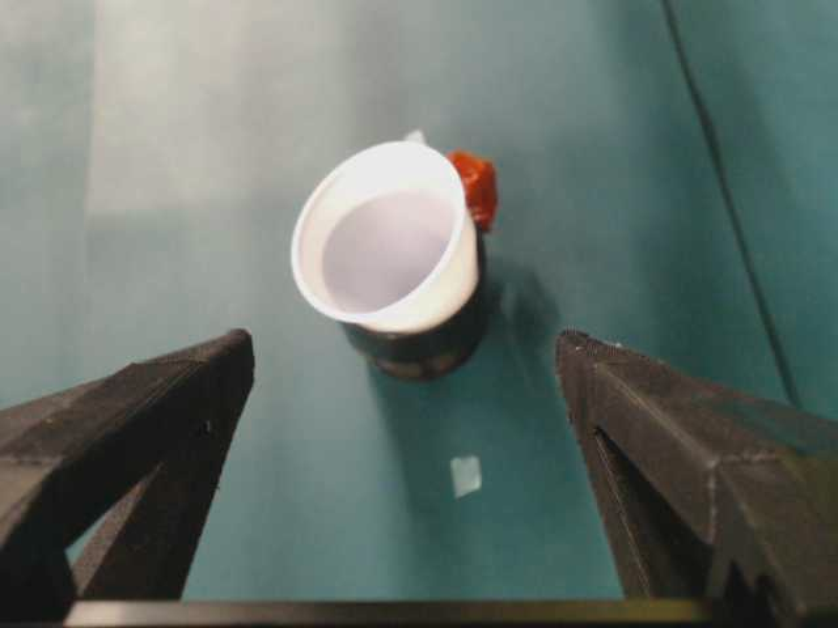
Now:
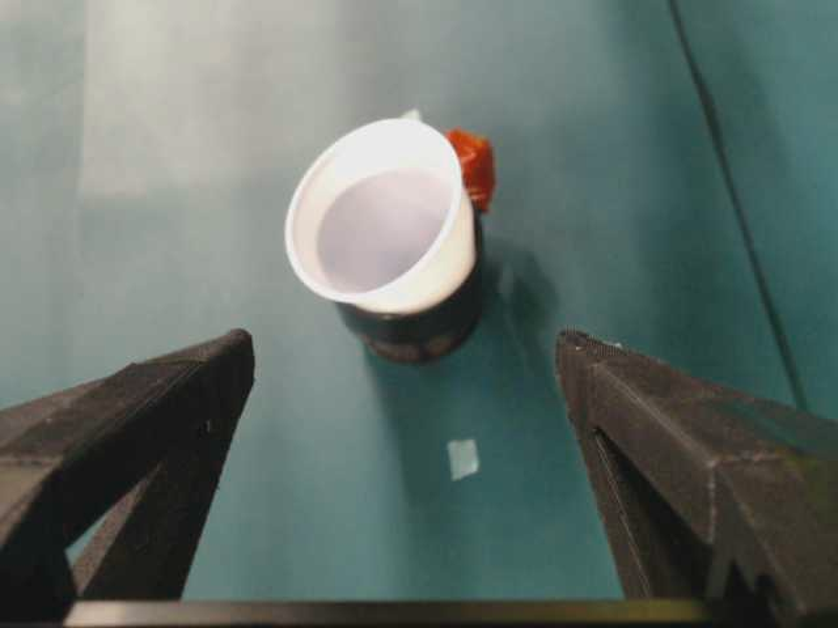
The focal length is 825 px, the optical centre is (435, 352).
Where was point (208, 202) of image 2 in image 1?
[215, 221]
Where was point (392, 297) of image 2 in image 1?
[396, 317]
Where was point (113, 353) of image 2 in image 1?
[120, 370]
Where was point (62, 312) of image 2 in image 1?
[70, 329]
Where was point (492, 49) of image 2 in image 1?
[495, 70]
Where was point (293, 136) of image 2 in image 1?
[299, 156]
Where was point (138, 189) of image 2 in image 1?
[145, 207]
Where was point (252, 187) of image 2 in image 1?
[257, 207]
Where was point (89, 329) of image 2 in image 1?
[97, 346]
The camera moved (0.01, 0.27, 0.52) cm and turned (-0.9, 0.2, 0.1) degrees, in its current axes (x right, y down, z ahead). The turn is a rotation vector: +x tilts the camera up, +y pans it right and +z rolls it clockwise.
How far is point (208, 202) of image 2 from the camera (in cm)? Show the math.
In image 1: (215, 221)
Lens distortion: small
With the camera's turn undone = (215, 221) rotated by (0.9, -0.2, -0.1) degrees = (211, 208)
Disparity in y = 208 - 202 = 6 px, too small to triangulate
Depth ≈ 43.9 cm
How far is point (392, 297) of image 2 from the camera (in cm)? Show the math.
In image 1: (396, 317)
Lens distortion: small
With the camera's turn undone = (396, 317) rotated by (0.9, -0.2, -0.1) degrees = (393, 304)
Disparity in y = 304 - 297 = 7 px, too small to triangulate
Depth ≈ 31.4 cm
